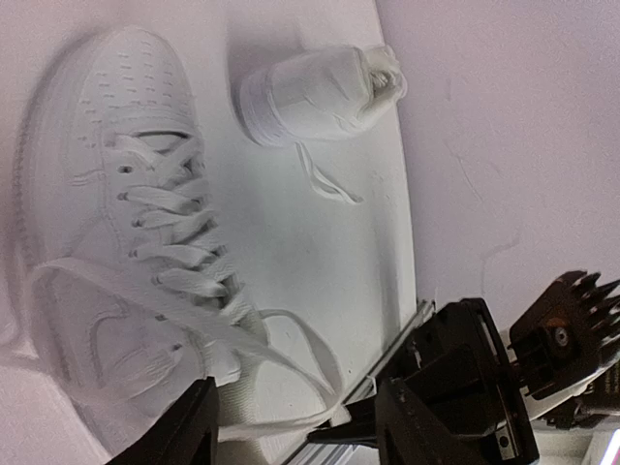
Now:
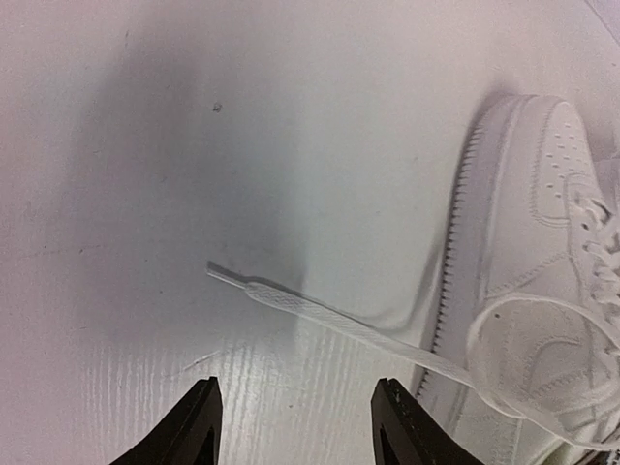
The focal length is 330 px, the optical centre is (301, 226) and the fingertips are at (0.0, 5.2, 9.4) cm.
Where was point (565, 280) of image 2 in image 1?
[101, 241]
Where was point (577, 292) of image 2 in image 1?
[115, 252]
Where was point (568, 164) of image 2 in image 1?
[110, 102]
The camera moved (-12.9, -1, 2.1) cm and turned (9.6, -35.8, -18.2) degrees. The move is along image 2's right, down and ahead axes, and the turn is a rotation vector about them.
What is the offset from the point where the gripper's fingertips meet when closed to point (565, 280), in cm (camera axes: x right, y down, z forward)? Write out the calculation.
Match in image 1: (101, 241)
Lens distortion: too large to triangulate
Depth by eye ≈ 12.3 cm
Right of the camera ≈ 12.8 cm
Down from the camera ≈ 2.6 cm
From the fingertips = (right, down, depth) - fingertips = (12.8, 2.6, 12.3) - (0.0, 5.2, 9.4) = (12.8, -2.6, 2.9) cm
Would the fingertips close on that exact spot? no
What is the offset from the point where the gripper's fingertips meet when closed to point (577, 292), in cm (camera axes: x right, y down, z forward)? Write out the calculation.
Match in image 1: (115, 252)
Lens distortion: too large to triangulate
Depth by eye ≈ 11.7 cm
Right of the camera ≈ 13.2 cm
Down from the camera ≈ 3.1 cm
From the fingertips = (right, down, depth) - fingertips = (13.2, 3.1, 11.7) - (0.0, 5.2, 9.4) = (13.2, -2.1, 2.3) cm
Would the fingertips close on that exact spot? no
